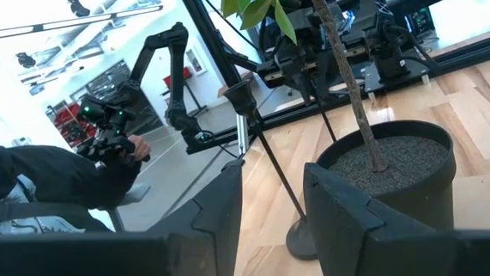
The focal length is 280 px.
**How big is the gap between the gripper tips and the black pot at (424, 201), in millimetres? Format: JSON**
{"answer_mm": 158}

